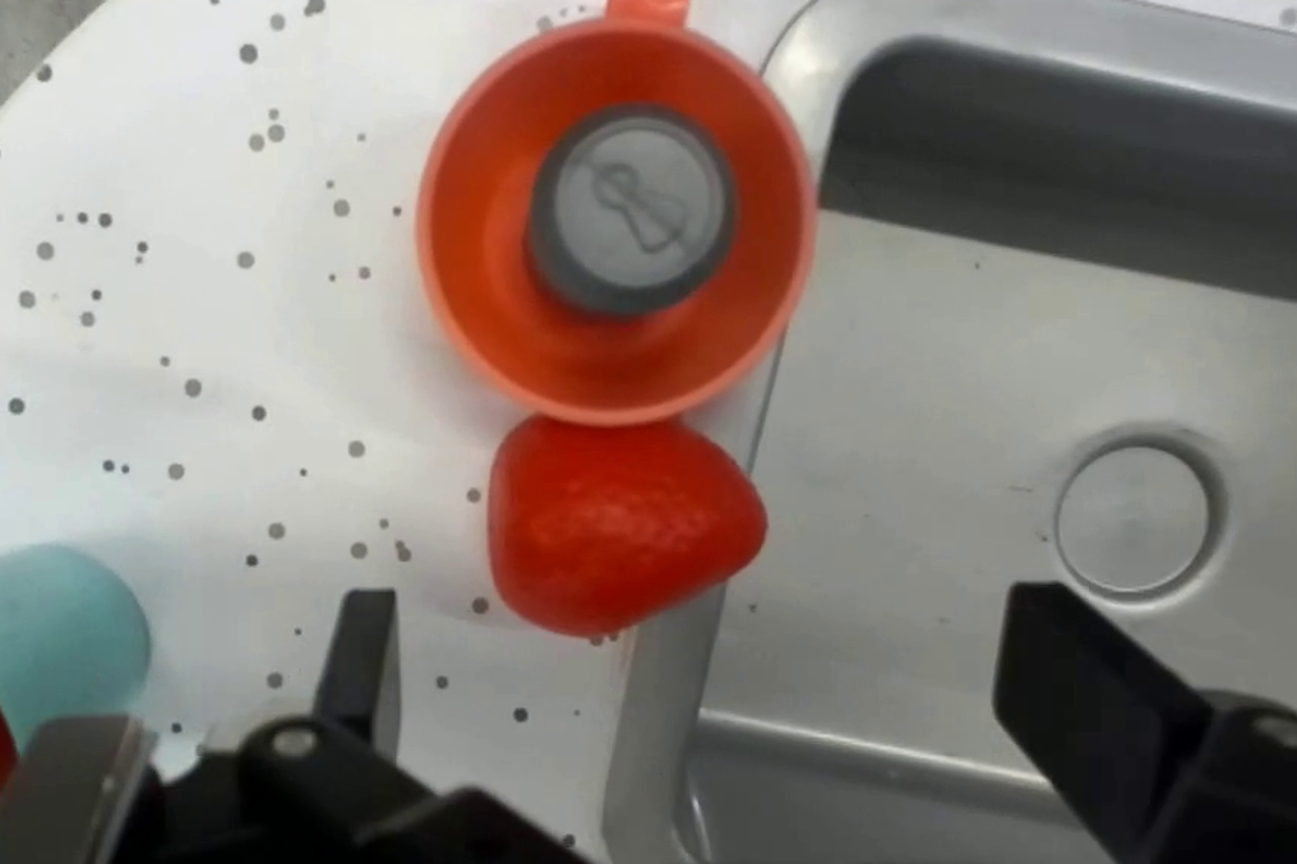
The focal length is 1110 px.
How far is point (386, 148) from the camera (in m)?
0.213
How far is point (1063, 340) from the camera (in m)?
0.265
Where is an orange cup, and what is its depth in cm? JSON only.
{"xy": [596, 369], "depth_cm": 18.3}
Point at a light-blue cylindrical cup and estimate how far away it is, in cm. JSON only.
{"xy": [28, 612], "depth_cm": 18.5}
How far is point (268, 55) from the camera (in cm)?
21.0
